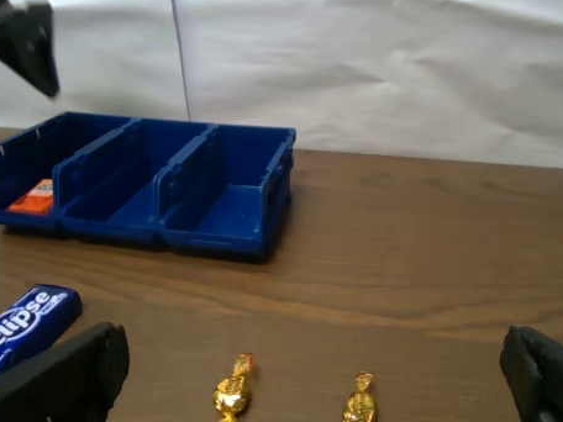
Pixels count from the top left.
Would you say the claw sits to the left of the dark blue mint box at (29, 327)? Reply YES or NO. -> NO
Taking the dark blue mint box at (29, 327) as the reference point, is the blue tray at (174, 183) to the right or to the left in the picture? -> Right
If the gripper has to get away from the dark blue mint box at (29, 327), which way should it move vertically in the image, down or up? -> Up
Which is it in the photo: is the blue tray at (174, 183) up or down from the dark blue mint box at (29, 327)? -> Up
